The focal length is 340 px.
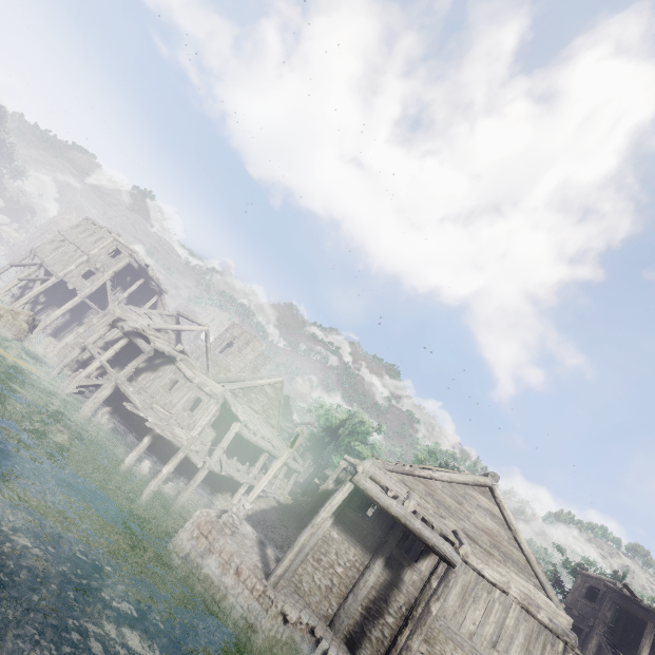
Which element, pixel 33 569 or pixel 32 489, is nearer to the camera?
pixel 33 569

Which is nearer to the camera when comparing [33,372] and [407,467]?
[407,467]

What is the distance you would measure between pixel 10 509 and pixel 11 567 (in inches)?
84.3

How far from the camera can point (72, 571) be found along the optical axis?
8179 mm

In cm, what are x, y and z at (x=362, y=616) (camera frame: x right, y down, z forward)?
(134, 1115, 1283)

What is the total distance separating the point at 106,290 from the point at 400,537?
31.8 meters

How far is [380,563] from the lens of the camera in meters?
13.3

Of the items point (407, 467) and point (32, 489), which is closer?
point (32, 489)

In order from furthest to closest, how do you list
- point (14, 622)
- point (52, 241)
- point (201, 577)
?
point (52, 241), point (201, 577), point (14, 622)

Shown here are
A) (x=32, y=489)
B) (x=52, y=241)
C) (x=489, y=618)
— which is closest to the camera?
(x=32, y=489)

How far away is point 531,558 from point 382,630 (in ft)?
21.0

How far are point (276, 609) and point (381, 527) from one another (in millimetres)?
5140

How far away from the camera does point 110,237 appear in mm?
29355

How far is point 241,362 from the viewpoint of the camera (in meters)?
39.9

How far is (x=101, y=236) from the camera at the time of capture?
30.2 meters

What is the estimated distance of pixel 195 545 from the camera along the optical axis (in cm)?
1210

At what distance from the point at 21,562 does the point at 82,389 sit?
17.1 metres

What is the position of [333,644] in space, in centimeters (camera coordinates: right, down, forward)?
(22, 1108, 1160)

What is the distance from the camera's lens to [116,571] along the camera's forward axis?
30.6ft

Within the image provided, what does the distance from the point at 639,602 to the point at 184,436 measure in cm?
2947

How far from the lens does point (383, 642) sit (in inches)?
489

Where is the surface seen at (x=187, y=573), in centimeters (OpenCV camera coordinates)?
(-491, 864, 1171)

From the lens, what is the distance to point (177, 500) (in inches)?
646
